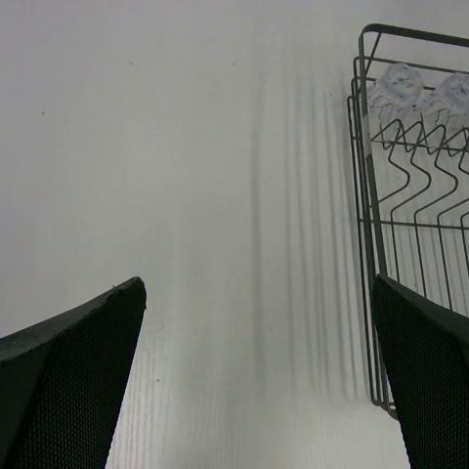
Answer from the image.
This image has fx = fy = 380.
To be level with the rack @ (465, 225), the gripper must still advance 23 centimetres.
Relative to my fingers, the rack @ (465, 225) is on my right.
